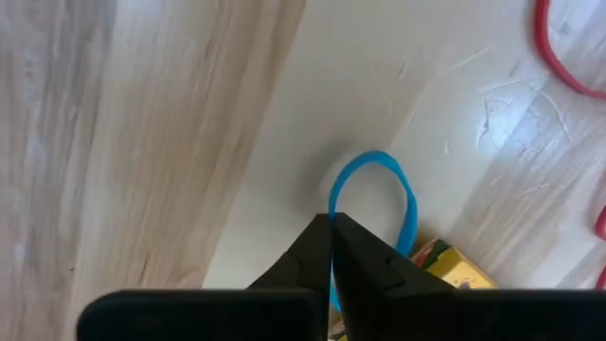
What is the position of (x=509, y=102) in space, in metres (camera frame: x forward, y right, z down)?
(0.107, 0.072, -0.025)

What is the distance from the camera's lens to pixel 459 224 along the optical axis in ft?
0.424

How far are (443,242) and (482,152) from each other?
0.134 ft

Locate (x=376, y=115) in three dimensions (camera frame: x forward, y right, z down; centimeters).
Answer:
(10.0, 2.3, -1.9)

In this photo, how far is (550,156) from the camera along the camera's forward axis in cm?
12.2

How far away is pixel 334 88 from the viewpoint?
0.094 metres

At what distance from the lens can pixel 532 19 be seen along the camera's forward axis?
0.095 m

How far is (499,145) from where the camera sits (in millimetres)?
115

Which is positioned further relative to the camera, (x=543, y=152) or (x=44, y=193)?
(x=543, y=152)

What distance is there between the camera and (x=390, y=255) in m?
0.073

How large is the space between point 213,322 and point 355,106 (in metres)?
0.078

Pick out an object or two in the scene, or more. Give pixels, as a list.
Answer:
- blue band (373, 205)

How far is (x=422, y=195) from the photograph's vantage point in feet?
0.389

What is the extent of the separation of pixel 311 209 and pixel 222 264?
0.040m

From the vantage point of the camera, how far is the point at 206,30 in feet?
0.265

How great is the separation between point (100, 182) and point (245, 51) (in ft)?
0.195

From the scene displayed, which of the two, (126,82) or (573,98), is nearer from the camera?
(126,82)
